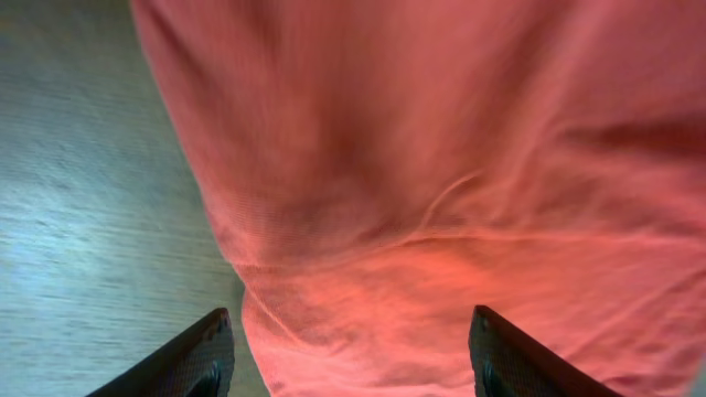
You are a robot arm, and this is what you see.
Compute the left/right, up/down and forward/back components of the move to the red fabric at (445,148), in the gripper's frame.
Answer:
right by 2.9 centimetres, up by 3.8 centimetres and forward by 3.6 centimetres
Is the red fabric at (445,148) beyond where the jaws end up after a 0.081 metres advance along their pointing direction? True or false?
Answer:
false
